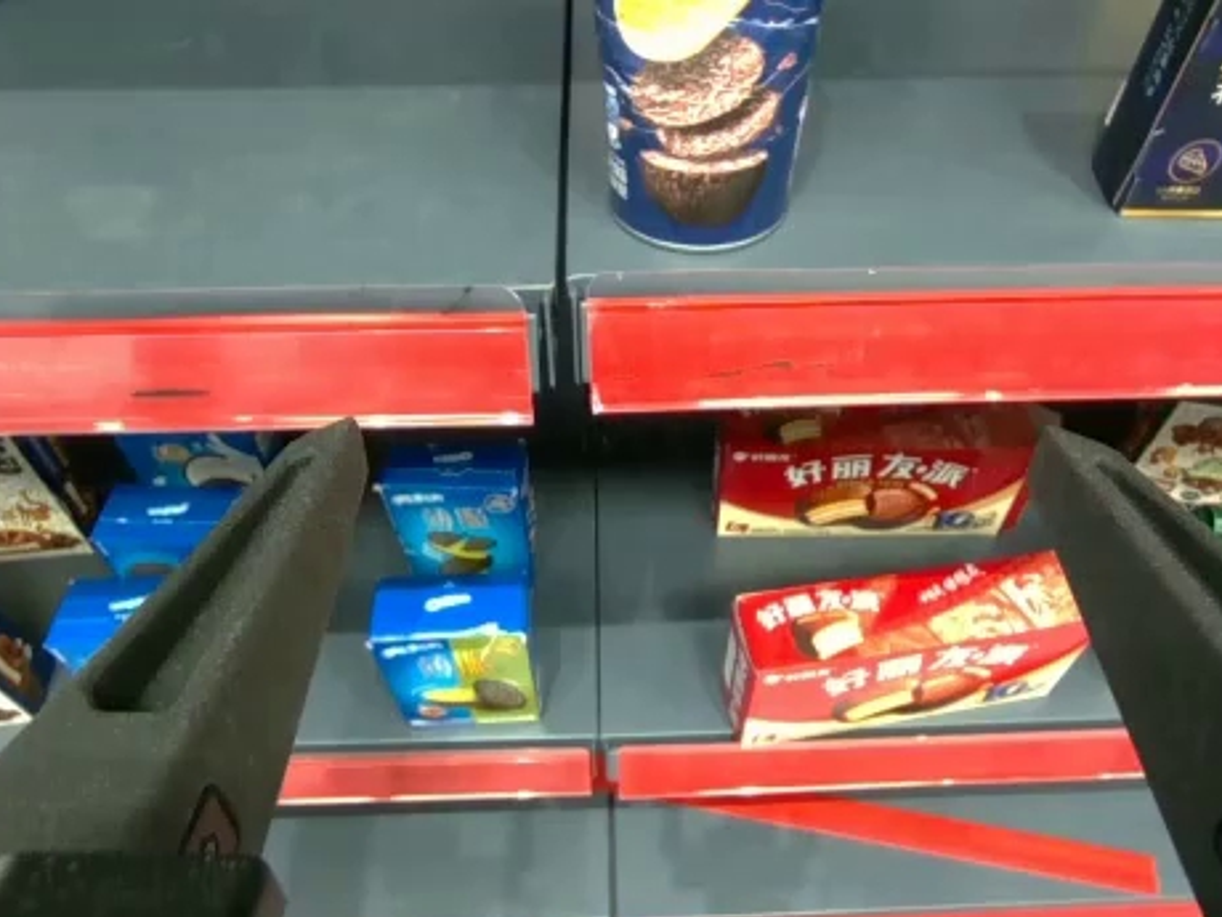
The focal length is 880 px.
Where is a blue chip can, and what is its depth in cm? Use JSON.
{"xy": [707, 57], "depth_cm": 27.0}
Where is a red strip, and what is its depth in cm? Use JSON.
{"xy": [1061, 859], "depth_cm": 93.5}
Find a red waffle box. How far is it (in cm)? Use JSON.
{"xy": [885, 649], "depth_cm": 55.3}
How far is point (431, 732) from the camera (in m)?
0.620
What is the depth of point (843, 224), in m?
0.334
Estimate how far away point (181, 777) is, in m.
0.073
